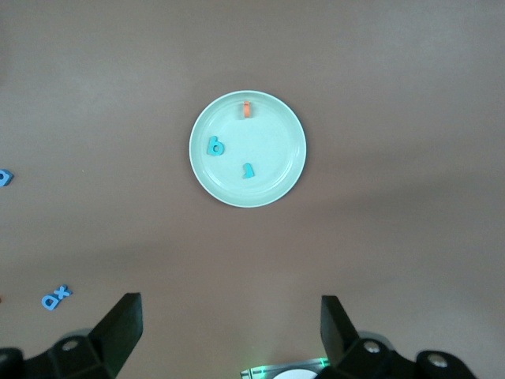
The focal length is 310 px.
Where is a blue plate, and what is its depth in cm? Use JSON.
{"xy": [248, 159], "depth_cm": 54.3}
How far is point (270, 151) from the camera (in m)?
0.54
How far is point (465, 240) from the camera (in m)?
0.59
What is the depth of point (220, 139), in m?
0.53
